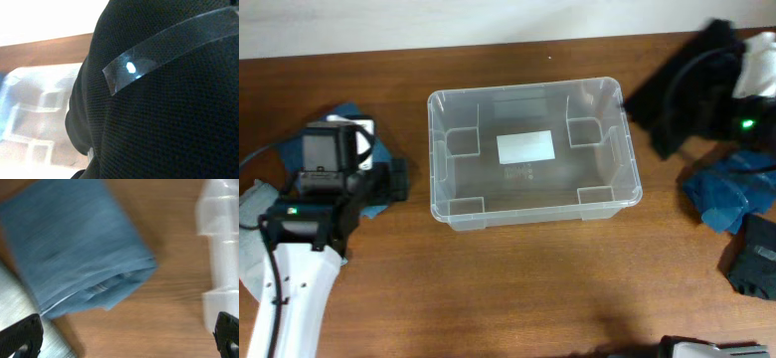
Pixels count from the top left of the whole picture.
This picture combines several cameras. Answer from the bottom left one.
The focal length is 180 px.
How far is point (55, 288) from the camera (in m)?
0.257
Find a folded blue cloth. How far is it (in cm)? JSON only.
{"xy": [72, 254], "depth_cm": 27.1}
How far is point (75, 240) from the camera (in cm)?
27.7
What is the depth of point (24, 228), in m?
0.288
